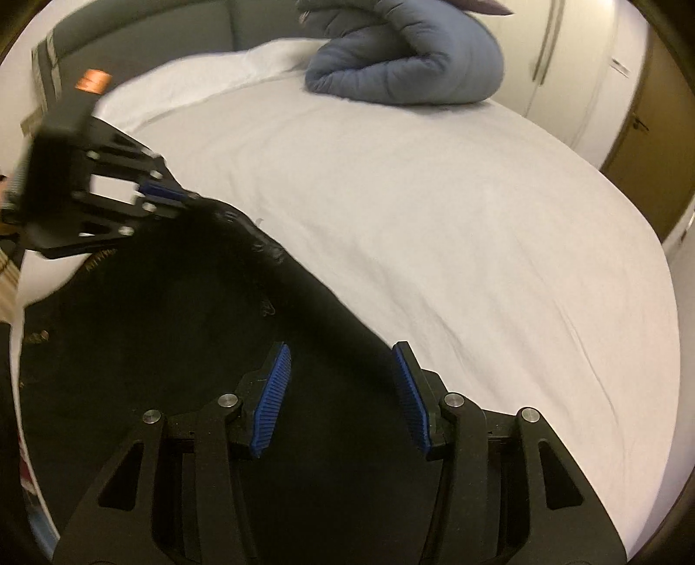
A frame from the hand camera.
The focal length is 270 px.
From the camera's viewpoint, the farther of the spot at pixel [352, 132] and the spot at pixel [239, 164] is the spot at pixel [352, 132].
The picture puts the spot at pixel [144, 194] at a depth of 19 cm.
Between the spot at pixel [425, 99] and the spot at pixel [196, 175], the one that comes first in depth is the spot at pixel [196, 175].
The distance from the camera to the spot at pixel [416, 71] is 53 cm.
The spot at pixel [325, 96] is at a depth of 71 cm.
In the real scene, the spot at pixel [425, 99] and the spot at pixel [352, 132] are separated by 31 cm, point to point.
